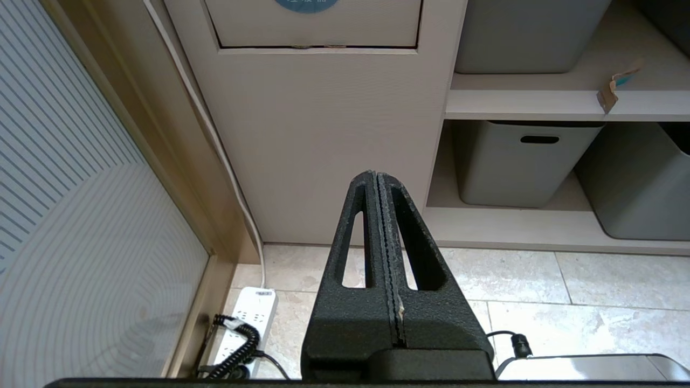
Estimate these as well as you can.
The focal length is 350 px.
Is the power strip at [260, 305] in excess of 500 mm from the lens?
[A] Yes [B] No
[A]
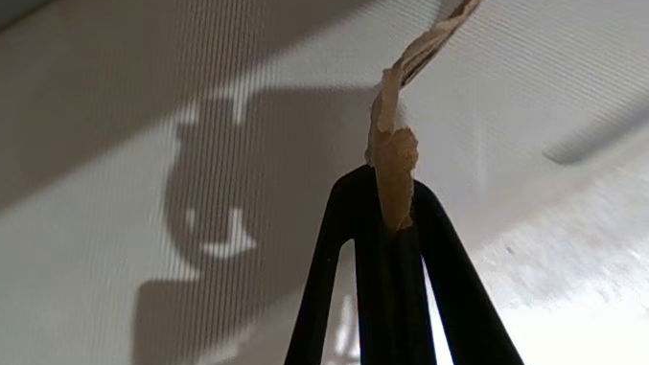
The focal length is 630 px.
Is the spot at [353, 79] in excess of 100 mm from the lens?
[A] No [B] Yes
[B]
